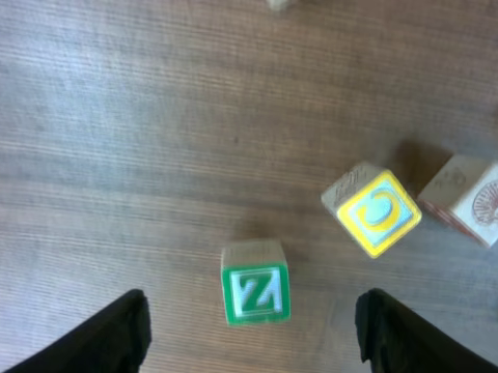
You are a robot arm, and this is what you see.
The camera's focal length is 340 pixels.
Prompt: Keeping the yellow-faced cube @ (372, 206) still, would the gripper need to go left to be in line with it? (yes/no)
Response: no

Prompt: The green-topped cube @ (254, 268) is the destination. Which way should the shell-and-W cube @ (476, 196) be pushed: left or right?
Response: left

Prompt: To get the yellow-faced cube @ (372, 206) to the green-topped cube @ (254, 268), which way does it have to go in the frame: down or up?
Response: down

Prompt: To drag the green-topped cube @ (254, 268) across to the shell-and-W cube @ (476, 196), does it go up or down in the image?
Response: up

